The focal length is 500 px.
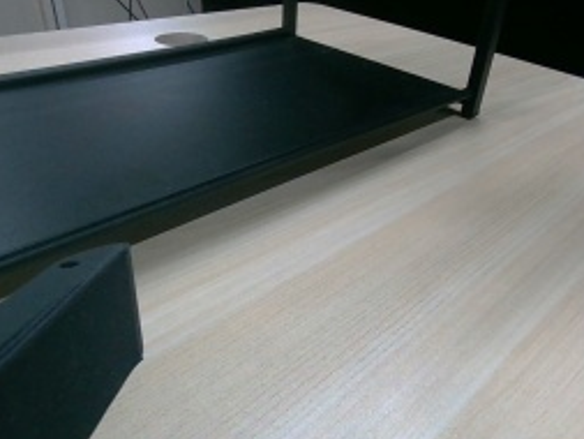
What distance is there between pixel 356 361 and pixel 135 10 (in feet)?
5.657

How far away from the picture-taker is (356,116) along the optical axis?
304mm

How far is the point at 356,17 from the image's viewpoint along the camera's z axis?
0.574m

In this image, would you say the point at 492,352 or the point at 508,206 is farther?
the point at 508,206

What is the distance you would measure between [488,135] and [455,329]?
18.1 cm

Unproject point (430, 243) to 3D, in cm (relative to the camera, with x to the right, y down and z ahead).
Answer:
(6.4, 1.1, 22.7)

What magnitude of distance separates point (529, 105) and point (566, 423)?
283mm

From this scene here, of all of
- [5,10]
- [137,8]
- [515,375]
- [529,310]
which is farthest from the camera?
[137,8]

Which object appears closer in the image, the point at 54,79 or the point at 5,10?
the point at 54,79

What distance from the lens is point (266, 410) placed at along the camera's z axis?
156 millimetres

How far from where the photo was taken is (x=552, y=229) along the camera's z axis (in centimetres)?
23.6

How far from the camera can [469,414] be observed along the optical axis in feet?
0.506

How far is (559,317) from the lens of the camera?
188 mm

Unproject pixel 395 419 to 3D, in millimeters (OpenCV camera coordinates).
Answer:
(33, 62, 153)

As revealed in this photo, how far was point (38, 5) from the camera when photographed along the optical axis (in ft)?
4.846

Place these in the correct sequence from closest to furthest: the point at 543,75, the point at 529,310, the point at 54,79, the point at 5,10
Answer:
1. the point at 529,310
2. the point at 54,79
3. the point at 543,75
4. the point at 5,10

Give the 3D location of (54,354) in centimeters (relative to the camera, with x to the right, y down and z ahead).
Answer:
(-3.0, 1.7, 6.7)

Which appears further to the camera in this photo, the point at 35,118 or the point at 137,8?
the point at 137,8

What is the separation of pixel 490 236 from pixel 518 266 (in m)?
0.023

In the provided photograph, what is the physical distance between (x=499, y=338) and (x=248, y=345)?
0.092 meters

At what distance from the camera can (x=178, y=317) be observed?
0.187 m

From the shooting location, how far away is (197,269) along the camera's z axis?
0.684 feet

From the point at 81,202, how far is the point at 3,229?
3.1 cm
